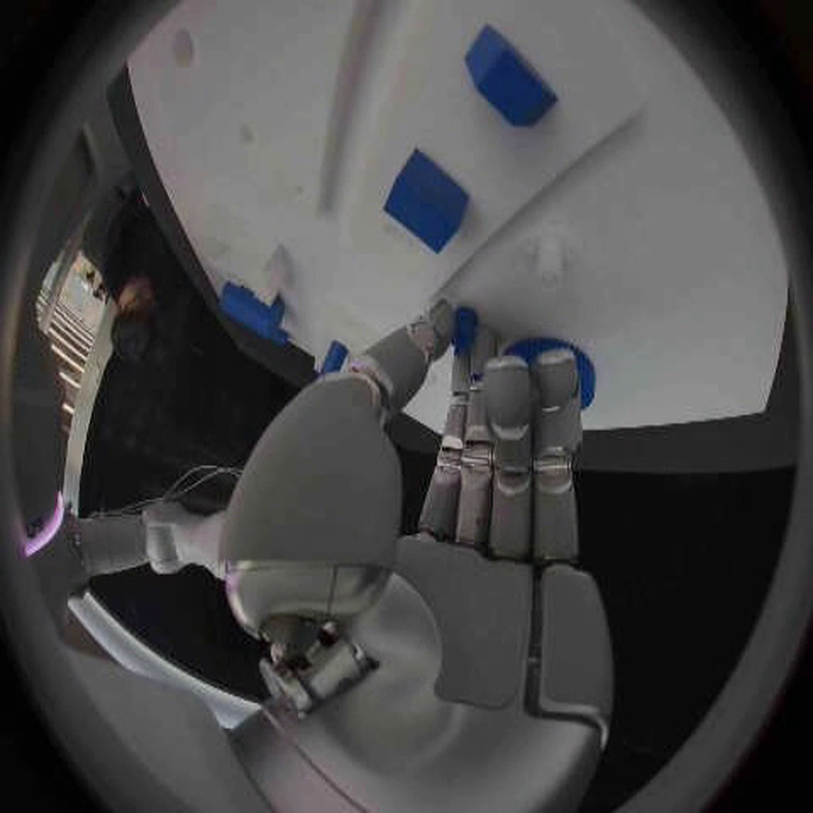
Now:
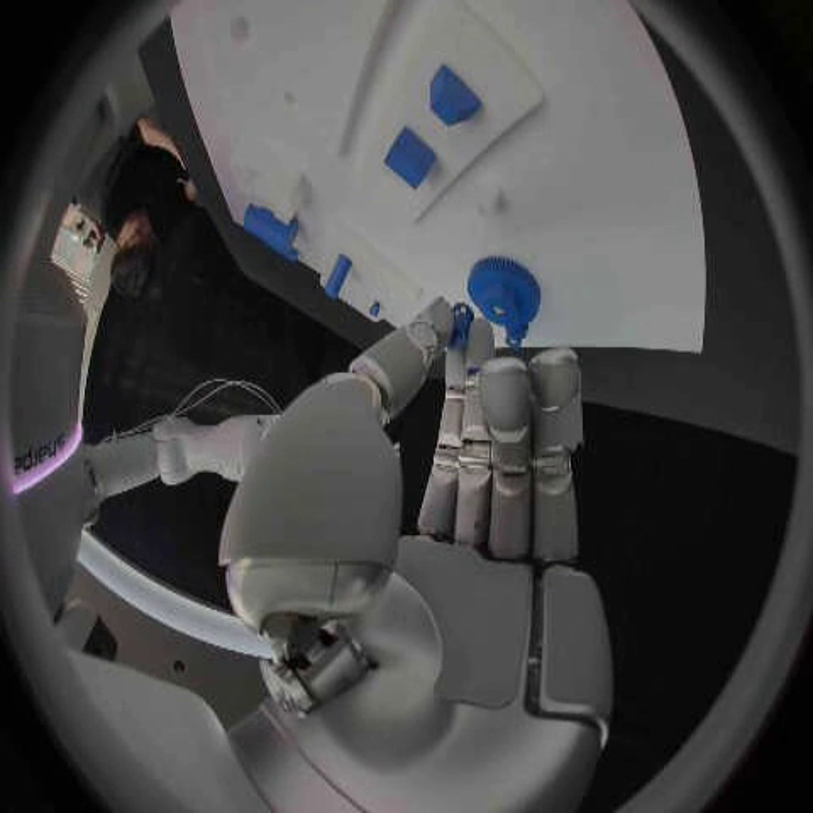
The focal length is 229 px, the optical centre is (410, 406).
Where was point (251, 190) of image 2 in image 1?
[226, 265]
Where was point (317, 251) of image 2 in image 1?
[308, 335]
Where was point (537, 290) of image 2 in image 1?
[592, 373]
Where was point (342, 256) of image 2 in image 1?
[337, 343]
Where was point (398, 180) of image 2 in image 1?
[410, 239]
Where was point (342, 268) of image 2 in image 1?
[338, 355]
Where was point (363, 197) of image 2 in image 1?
[358, 268]
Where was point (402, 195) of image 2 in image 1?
[415, 262]
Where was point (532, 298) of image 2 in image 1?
[589, 387]
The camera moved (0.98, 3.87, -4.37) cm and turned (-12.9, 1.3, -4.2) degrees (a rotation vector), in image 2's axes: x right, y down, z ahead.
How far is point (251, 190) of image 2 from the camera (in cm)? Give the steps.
Match in image 1: (226, 265)
Lens distortion: too large to triangulate
Depth ~ 15.1 cm
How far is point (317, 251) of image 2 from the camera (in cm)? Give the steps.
Match in image 1: (308, 335)
Lens distortion: too large to triangulate
Depth ~ 25.2 cm
